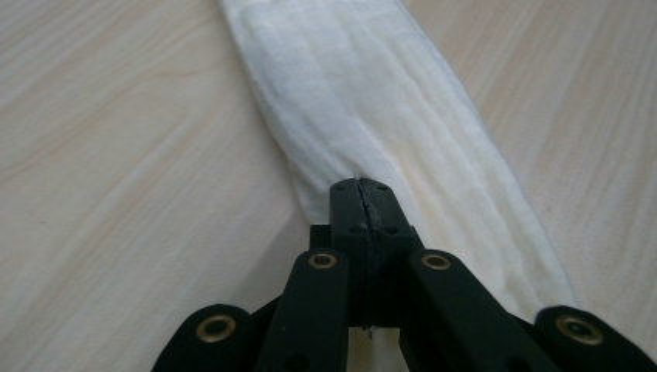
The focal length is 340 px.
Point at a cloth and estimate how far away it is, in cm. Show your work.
Pixel: (371, 112)
Endpoints: (303, 206), (476, 110)
Span in pixels = sqrt((476 - 303)**2 + (206 - 110)**2) = 198 px
Actual span ~ 7.0 cm
Distance = focal length * actual span / span in pixels = 340 * 7.0 / 198 = 12.0 cm
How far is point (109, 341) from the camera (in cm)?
10.4
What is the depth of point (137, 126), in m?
0.131
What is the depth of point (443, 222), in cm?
9.9
